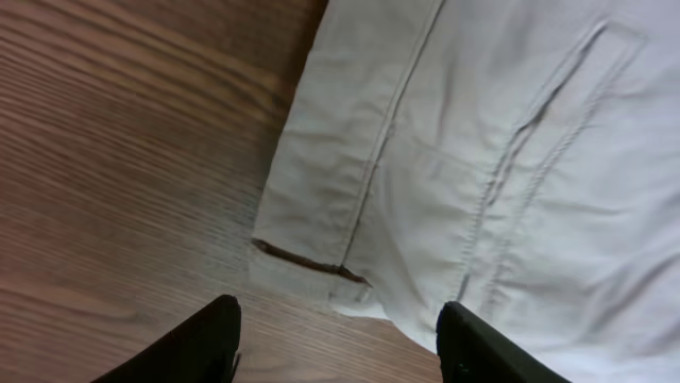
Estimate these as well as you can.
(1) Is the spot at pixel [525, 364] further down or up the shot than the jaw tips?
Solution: Down.
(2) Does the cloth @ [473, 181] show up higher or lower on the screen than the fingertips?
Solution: Higher.
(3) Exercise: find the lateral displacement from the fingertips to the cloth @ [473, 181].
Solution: Right: 0.065 metres.
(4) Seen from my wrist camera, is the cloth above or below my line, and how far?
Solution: Up: 0.003 metres.
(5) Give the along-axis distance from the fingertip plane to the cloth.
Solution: About 0.083 metres.
